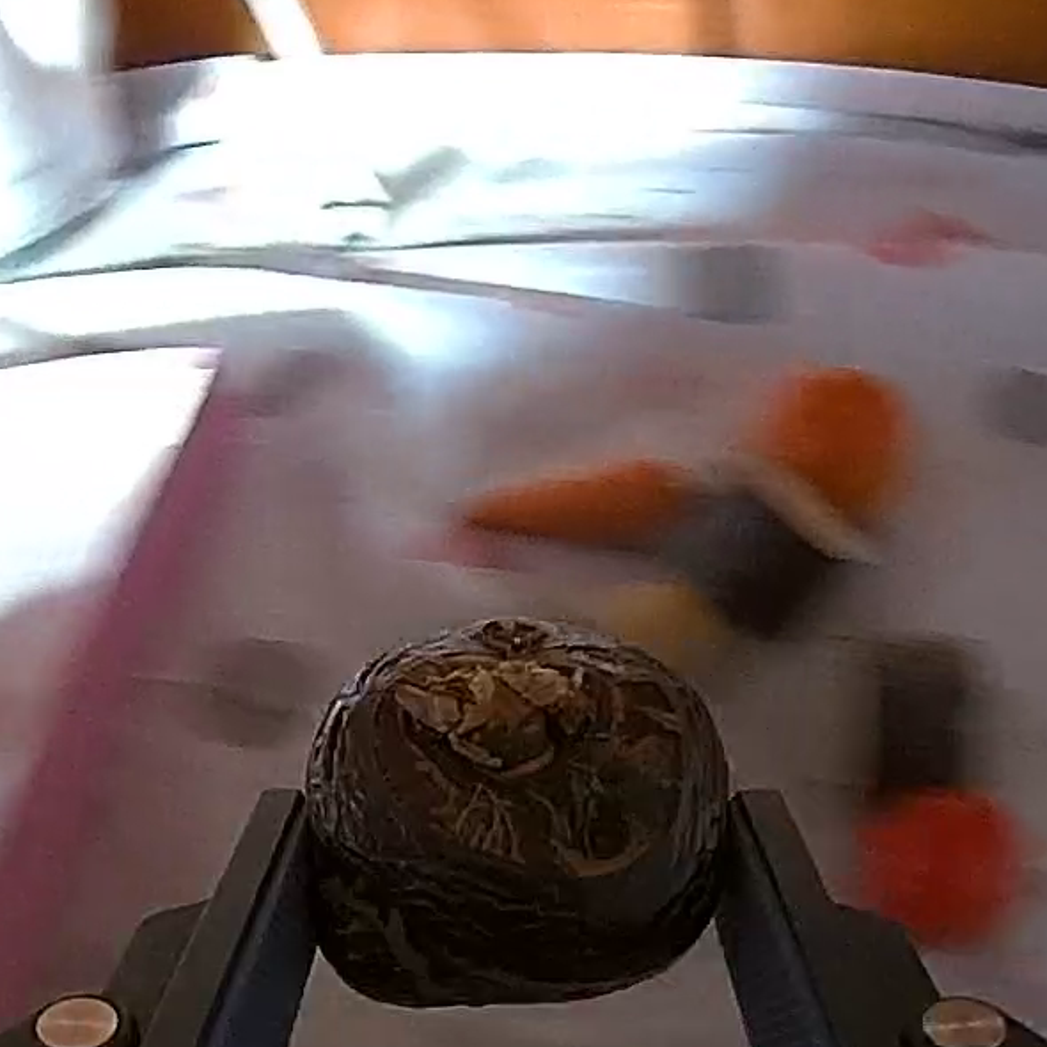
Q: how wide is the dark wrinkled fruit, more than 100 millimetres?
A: no
